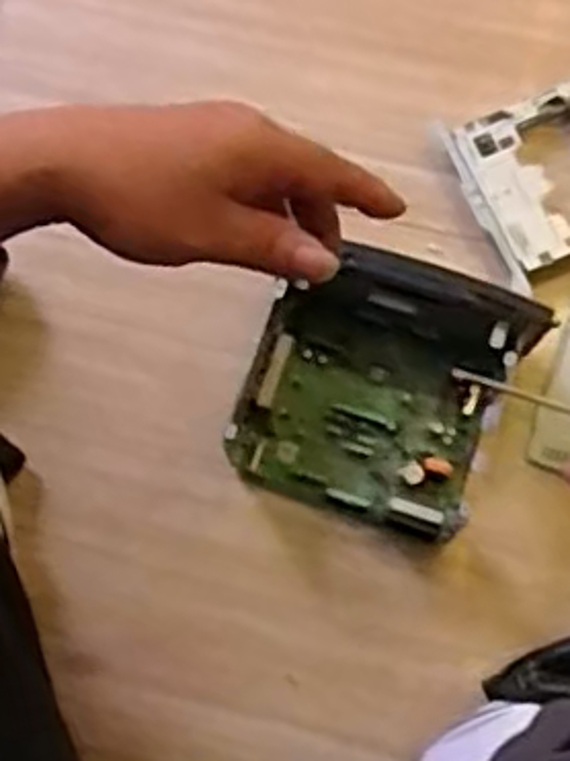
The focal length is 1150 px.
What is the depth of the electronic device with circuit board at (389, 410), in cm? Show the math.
Edges: (256, 346), (484, 431)
Actual size ≈ 18.2 cm
Size in pixels = √((484 − 256)² + (431 − 346)²) = 243 px
Distance from the camera = focal length × actual size ÷ size in pixels = 1150 × 18.2 ÷ 243 = 86.1 cm
